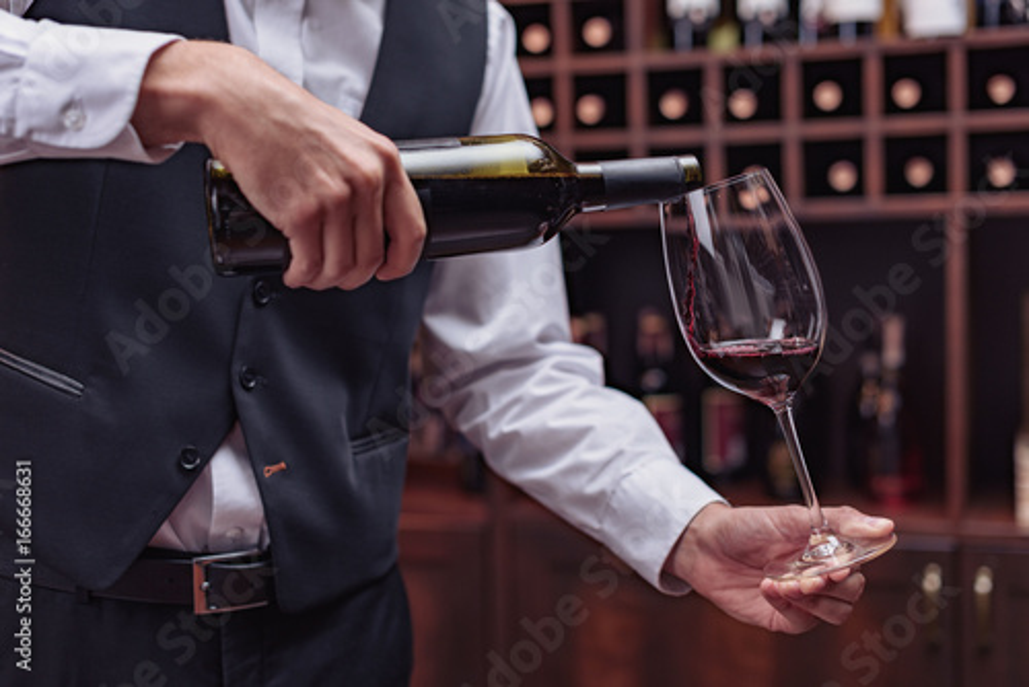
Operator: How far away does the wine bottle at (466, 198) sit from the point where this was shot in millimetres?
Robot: about 970 mm
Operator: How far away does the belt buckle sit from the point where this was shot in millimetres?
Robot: about 1117 mm
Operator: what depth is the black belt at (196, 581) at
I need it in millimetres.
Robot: about 1118 mm
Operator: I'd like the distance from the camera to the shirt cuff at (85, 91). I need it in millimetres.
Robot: about 880 mm
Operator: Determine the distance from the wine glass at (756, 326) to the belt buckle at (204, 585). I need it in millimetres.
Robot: about 405 mm
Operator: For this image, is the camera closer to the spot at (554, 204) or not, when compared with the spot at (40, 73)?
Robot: no
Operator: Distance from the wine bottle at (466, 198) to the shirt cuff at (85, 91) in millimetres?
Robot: about 221 mm
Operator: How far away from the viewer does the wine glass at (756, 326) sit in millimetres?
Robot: about 1005 mm
